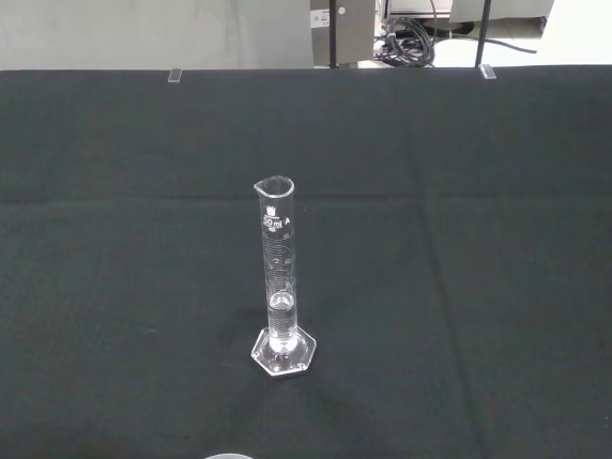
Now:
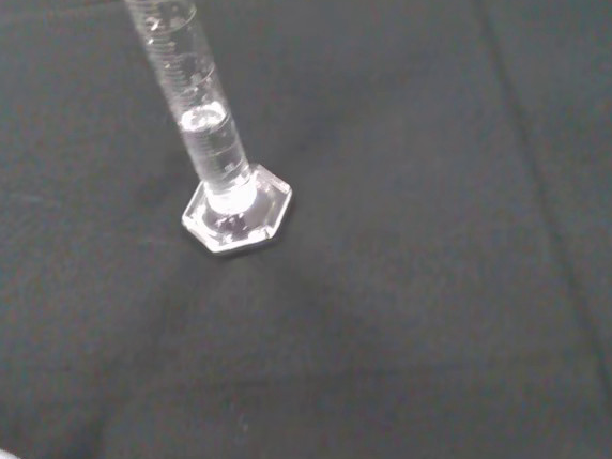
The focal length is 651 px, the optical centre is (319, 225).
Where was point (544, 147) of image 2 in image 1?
[461, 332]
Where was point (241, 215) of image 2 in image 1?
[287, 355]
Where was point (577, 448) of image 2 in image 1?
out of view
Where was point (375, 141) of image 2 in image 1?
[365, 316]
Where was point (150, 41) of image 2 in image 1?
[271, 265]
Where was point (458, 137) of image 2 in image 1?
[413, 320]
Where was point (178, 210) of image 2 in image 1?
[246, 348]
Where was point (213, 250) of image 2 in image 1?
[271, 374]
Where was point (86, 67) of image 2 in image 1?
[178, 244]
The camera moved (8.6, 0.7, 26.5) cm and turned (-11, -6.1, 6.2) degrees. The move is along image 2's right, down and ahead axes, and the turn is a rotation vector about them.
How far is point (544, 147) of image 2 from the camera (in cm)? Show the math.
Match in image 1: (461, 332)
Lens distortion: small
With the camera's turn undone = (461, 332) rotated by (11, 6.1, -6.2) degrees = (538, 187)
Shift in y = 187 - 147 = 40 px
Pixels from centre = 187 - 225 = -38 px
Depth = (focal length · move down - pixels from centre · move ahead) / shift = (651 · 0.7 - (-38) · 26.5) / 40 = (455.7 - (-1007)) / 40 = 1462.7 / 40 = 36.6 cm
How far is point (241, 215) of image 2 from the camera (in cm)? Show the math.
Match in image 1: (287, 355)
Lens distortion: small
With the camera's turn undone = (287, 355) rotated by (11, 6.1, -6.2) degrees = (364, 227)
Shift in x = 364 - 241 = 123 px
Pixels from centre = 364 - 319 = 45 px
Depth = (focal length · move right - pixels from centre · move ahead) / shift = (651 · 8.6 - 45 · 26.5) / 123 = (5598.6 - 1192.5) / 123 = 4406.1 / 123 = 35.8 cm
